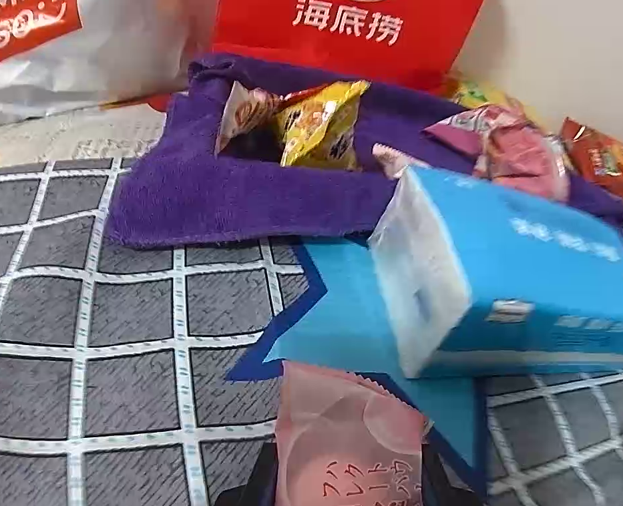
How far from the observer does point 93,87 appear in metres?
0.30

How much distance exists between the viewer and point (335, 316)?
181 millimetres

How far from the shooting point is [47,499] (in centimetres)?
9.6

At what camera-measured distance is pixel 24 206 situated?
7.41 inches

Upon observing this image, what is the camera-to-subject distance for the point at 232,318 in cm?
16.7

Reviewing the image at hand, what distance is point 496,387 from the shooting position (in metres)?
0.17

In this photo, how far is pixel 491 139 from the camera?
0.28 metres

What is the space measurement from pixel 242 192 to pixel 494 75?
452 mm

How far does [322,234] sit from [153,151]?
0.10m

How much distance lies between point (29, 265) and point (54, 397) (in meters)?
0.07

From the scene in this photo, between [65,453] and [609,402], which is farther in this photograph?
[609,402]

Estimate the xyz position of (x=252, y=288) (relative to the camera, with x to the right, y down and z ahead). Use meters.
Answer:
(-0.026, 0.015, 0.181)

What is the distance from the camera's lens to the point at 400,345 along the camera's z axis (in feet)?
0.56

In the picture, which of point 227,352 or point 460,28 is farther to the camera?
point 460,28

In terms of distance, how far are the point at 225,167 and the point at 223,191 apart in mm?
11

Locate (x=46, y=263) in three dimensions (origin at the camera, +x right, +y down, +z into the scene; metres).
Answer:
(-0.124, -0.003, 0.165)

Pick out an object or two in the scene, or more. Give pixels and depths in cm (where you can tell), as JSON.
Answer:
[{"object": "blue tissue pack", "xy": [515, 282], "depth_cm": 13.9}, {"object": "flat pink snack packet", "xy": [347, 504], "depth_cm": 8.9}, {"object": "purple towel", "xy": [220, 195], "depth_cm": 18.9}, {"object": "grey checked bedspread", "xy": [20, 368], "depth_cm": 12.7}, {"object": "white plastic bag", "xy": [41, 0]}]

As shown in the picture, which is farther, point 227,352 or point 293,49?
point 293,49
